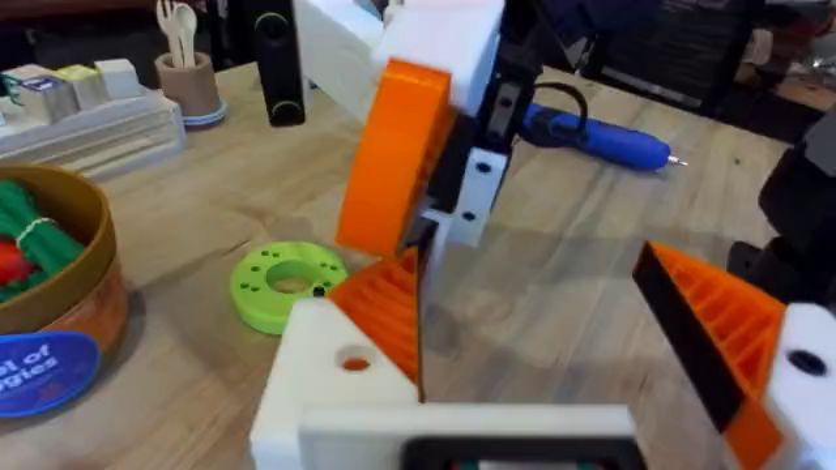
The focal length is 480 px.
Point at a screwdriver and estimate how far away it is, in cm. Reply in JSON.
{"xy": [628, 148], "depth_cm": 60.2}
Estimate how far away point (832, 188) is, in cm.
32.3
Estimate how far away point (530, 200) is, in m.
0.536
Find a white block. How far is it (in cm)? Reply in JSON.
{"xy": [118, 71], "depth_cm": 46.9}
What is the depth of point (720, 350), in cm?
12.2
